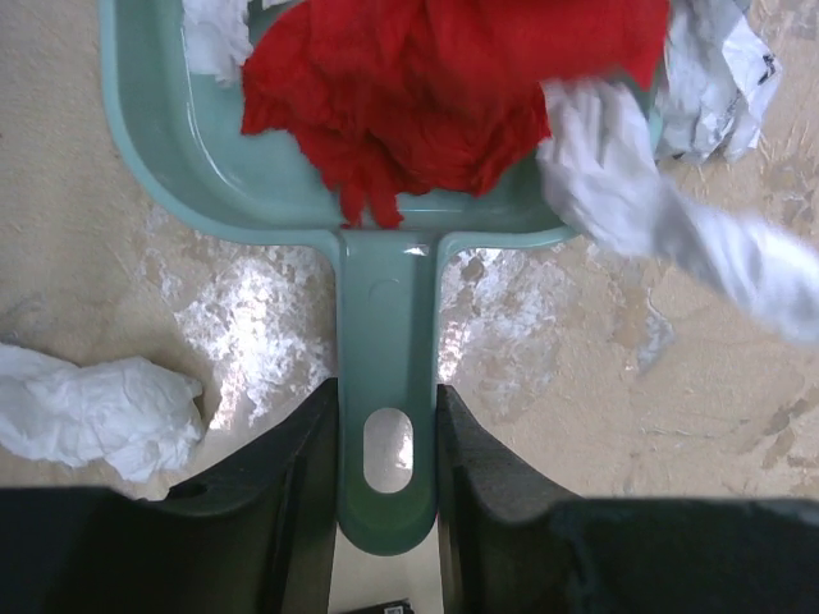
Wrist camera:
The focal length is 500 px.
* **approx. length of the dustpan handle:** 82 millimeters.
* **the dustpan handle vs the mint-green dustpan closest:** The dustpan handle.
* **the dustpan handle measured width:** 24 millimeters.
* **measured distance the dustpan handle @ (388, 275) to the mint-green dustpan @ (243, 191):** 59 millimeters.
